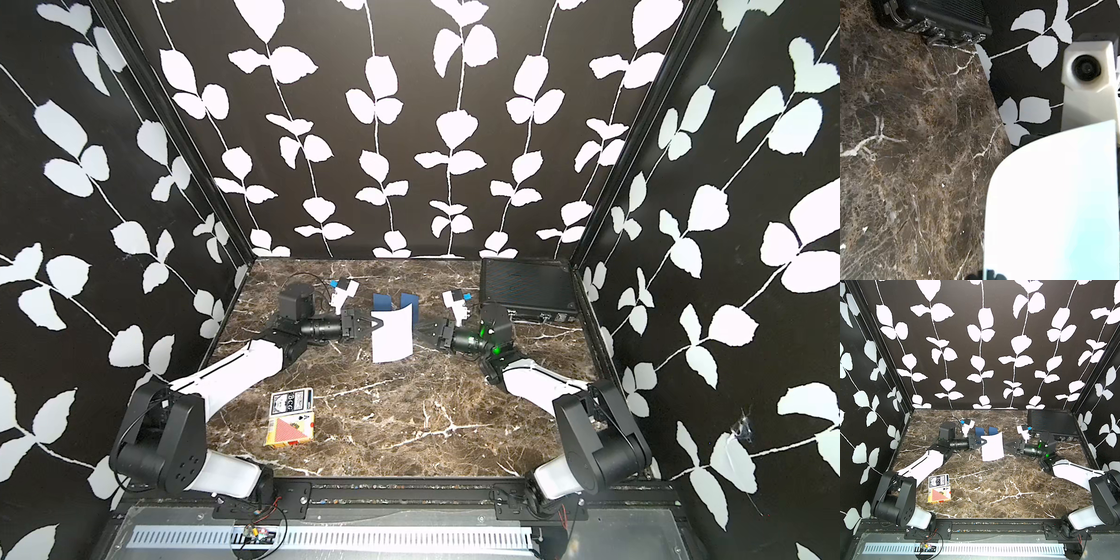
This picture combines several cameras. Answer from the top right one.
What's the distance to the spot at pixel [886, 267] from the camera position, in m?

0.312

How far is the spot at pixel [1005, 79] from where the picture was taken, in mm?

763

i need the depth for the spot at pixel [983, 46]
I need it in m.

0.759

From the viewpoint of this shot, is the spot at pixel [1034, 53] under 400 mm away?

no

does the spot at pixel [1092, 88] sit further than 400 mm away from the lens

no

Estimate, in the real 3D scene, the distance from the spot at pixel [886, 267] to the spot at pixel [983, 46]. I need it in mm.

591

